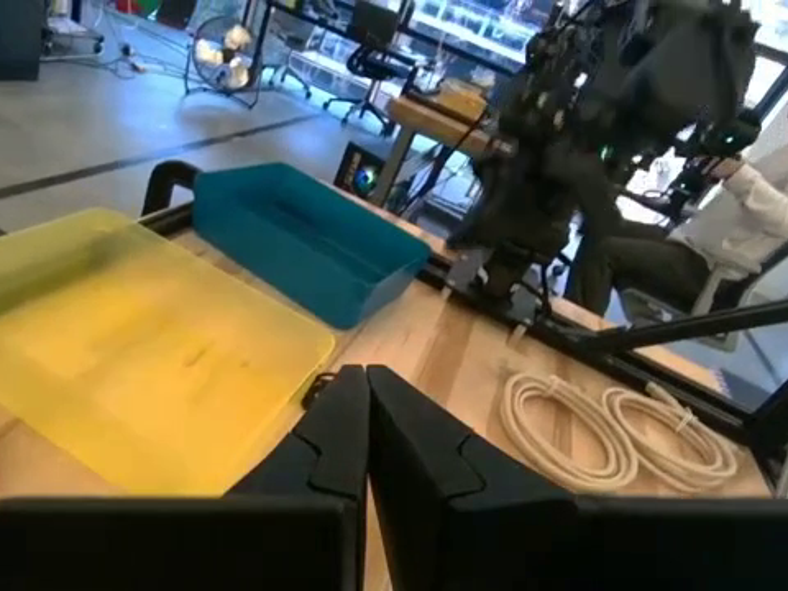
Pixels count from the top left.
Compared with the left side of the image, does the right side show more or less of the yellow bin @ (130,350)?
less

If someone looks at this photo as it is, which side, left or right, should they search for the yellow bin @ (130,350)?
left

